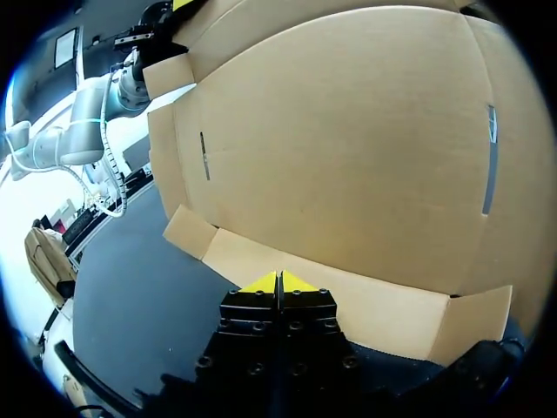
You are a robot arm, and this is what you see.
I'm trying to figure out how much farther back the point at column 164, row 258 is than the point at column 309, row 273. Any idea?
A: 5 cm
B: 11 cm
A: 5 cm

What's the length of the vector from the point at column 163, row 91 to the point at column 309, row 273?
A: 27 cm
B: 58 cm
C: 19 cm
D: 40 cm
C: 19 cm

Depth to the point at column 163, row 91, please.
A: 11 cm
B: 7 cm
A: 11 cm

From the point at column 194, row 299, how far is the point at column 171, row 84?
A: 18 cm
B: 33 cm
A: 18 cm

Tell me the distance from the camera to the point at column 223, row 111.
A: 11 cm
B: 6 cm
A: 11 cm

Give me the range from the camera to the point at column 171, row 84.
A: 29 cm
B: 11 cm
C: 18 cm
B: 11 cm

How far off is the point at column 238, row 162 from the point at column 164, row 258?
A: 14 cm
B: 4 cm
C: 7 cm
D: 28 cm
A: 14 cm

What distance separates the point at column 194, row 299 from the camera?
A: 4 cm
B: 7 cm
C: 12 cm
D: 2 cm
C: 12 cm

